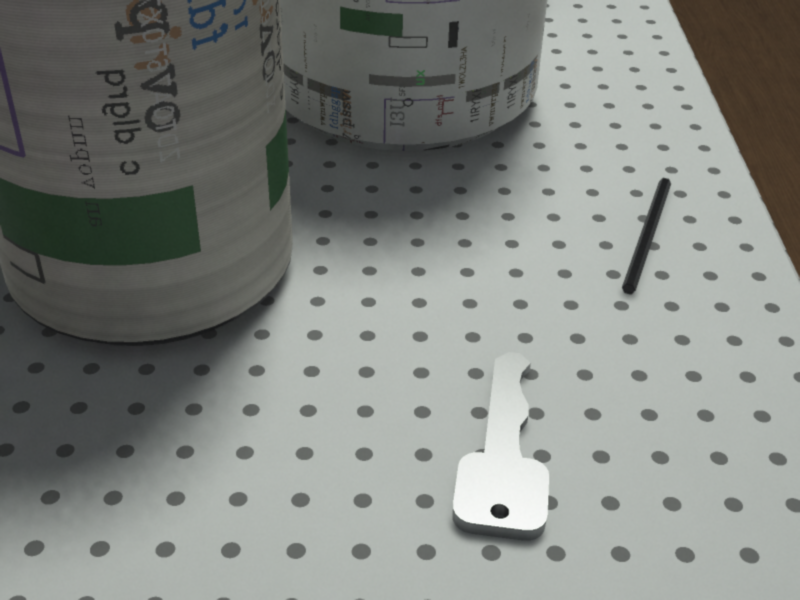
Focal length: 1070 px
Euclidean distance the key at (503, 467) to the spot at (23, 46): 5.0 inches.
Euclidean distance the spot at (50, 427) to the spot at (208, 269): 2.0 inches.
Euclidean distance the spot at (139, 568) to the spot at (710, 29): 94.0 inches.
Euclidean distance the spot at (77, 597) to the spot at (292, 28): 7.0 inches.
